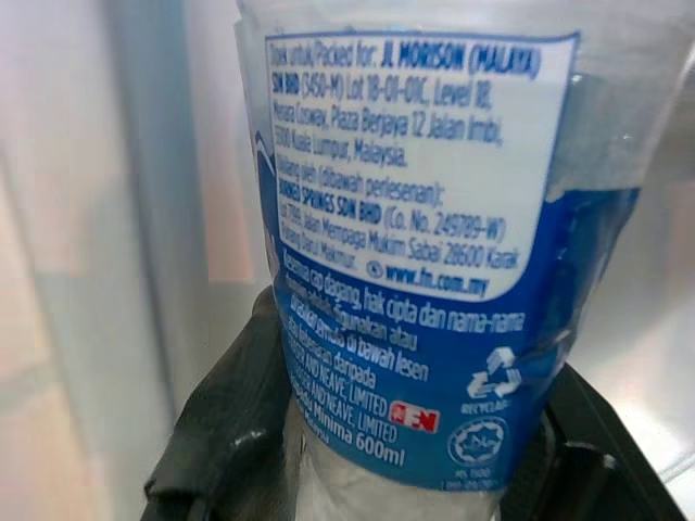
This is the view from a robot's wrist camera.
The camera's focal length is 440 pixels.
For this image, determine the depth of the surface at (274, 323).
Estimated at 74 mm.

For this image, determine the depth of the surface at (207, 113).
Estimated at 108 mm.

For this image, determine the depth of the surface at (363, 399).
Estimated at 60 mm.

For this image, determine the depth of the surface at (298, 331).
Estimated at 64 mm.

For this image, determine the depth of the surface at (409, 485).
Estimated at 63 mm.

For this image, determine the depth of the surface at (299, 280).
Estimated at 62 mm.

